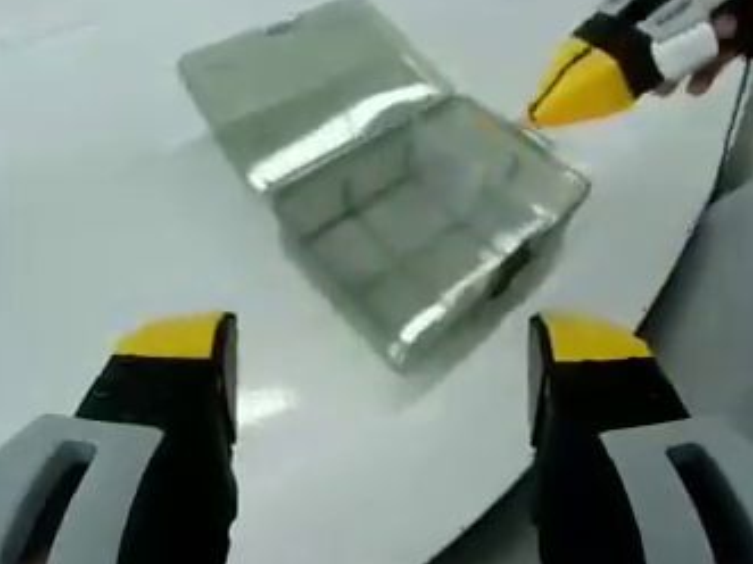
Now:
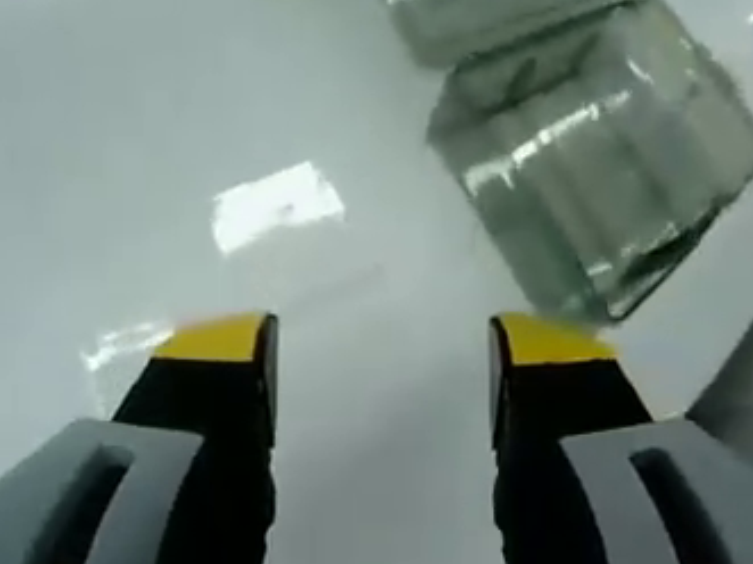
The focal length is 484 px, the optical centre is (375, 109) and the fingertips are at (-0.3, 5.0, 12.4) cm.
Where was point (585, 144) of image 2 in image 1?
[417, 231]
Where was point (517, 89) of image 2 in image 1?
[351, 200]
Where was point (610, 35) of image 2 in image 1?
[422, 139]
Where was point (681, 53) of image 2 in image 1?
[497, 135]
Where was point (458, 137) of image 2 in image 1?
[306, 249]
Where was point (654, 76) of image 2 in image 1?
[474, 160]
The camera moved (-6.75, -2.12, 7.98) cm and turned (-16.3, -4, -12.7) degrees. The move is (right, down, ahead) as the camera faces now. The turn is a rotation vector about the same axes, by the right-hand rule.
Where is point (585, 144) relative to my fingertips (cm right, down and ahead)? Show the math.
Match in image 1: (417, 231)
Lens distortion: too large to triangulate
Estimated depth ≈ 23.6 cm
Right of the camera ≈ 11.0 cm
Down from the camera ≈ 1.8 cm
Offset = (right, down, depth) - fingertips = (11.0, 1.8, 23.6) - (-0.3, 5.0, 12.4) = (11.3, -3.2, 11.2) cm
Between the fingers? no
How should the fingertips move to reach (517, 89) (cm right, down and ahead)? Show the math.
Match in image 1: (351, 200)
Lens distortion: small
Corrected for the turn = (351, 200) rotated by (16.3, 4, 12.7) degrees = (381, 58)
Shift in x = 381 - 517 = -136 px
Pixels from centre = 381 - 375 = 6 px
Depth = (focal length · move right - pixels from centre · move ahead) / shift = (484 · (-6.75) - 6 · 7.98) / (-136) = (-3267 - 47.88) / (-136) = -3314.88 / (-136) = 24.4 cm
Right of the camera ≈ 7.4 cm
Down from the camera ≈ -1.0 cm
Offset = (right, down, depth) - fingertips = (7.4, -1.0, 24.4) - (-0.3, 5.0, 12.4) = (7.7, -6.0, 12.0) cm
Between the fingers? no
